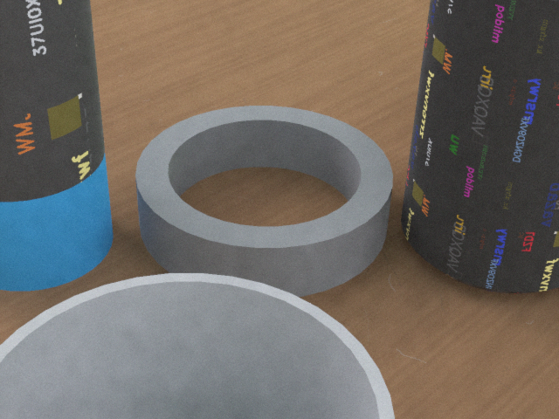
Now determine: point (539, 371) or point (303, 71), which is farther from the camera?
a. point (303, 71) b. point (539, 371)
Answer: a.
Now determine: point (124, 256) or point (519, 74), which is farther from the camera?
a. point (124, 256) b. point (519, 74)
Answer: a.
How long would a straight line from point (303, 71) to point (519, 74) be?
a. 209 mm b. 383 mm
Answer: a.
Find the real distance, not the image one, between point (453, 45) and point (535, 211).
a. 113 mm b. 355 mm c. 64 mm d. 200 mm
Answer: c.
Find the depth of point (499, 318).
a. 653 mm b. 1314 mm c. 325 mm d. 2642 mm
Answer: c.
If I'm looking through this camera, how far away is point (535, 211)?
a. 1444 mm b. 306 mm c. 665 mm
Answer: b.
What's the z-distance of point (453, 45) from the camera?
a. 291 mm b. 45 mm c. 156 mm d. 83 mm
Answer: a.
What is the true 3D distance from point (539, 371) to point (499, 318)?
a. 16 mm b. 27 mm
Answer: b.
